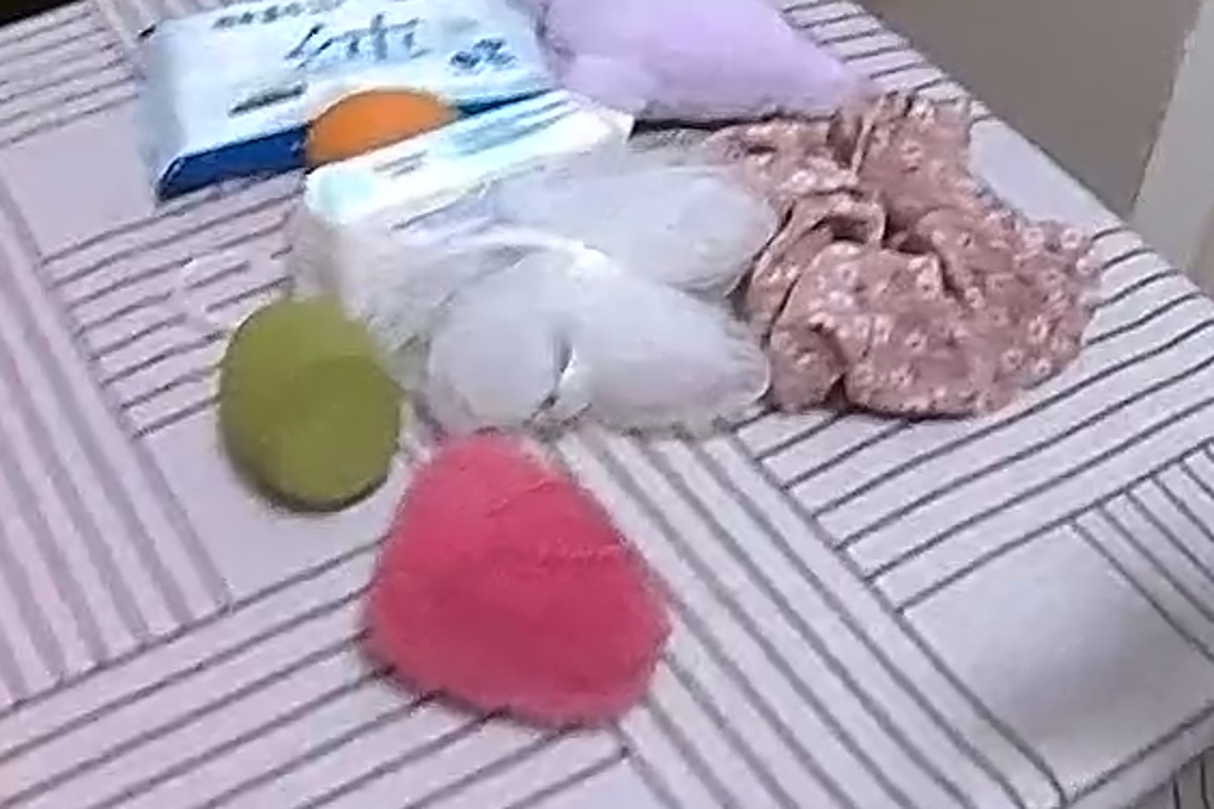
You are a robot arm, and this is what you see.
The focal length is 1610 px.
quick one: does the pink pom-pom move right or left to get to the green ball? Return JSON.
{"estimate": "left"}

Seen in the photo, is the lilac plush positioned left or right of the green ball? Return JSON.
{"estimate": "right"}

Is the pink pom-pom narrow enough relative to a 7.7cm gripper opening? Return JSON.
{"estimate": true}

